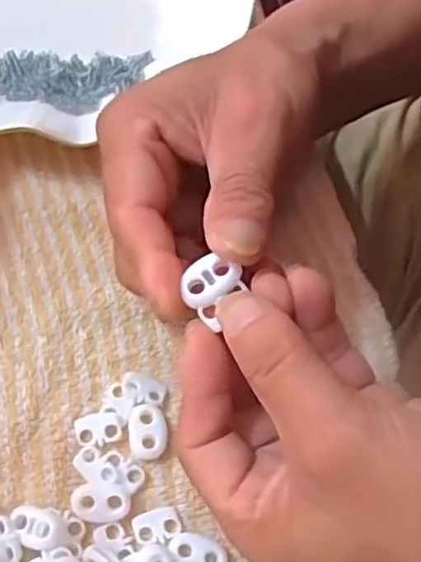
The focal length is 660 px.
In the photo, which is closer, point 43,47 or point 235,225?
point 235,225

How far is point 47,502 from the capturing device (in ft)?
0.796

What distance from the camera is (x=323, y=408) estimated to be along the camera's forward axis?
0.633 ft

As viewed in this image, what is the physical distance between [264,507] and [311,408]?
0.041m

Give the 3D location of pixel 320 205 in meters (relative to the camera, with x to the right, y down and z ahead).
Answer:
(0.047, -0.031, 0.317)

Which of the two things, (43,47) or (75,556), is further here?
(43,47)

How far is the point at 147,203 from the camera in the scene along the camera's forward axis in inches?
9.40

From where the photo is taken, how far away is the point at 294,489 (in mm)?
202

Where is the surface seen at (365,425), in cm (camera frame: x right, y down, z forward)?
(4.2, 4.1, 18.9)

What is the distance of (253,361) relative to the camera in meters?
0.209

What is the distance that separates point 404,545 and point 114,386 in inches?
5.14

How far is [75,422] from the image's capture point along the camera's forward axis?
0.848 ft

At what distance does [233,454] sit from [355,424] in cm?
4.9

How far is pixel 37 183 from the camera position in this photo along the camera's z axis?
1.023 feet

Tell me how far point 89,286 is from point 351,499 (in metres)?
0.154

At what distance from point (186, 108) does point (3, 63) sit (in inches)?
5.29

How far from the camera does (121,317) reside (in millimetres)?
289

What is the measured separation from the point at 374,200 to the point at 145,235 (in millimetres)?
224

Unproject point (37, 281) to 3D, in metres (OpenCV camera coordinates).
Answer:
(-0.077, 0.001, 0.290)

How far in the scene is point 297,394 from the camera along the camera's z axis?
0.646ft

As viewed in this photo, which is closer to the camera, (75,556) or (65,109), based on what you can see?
(75,556)
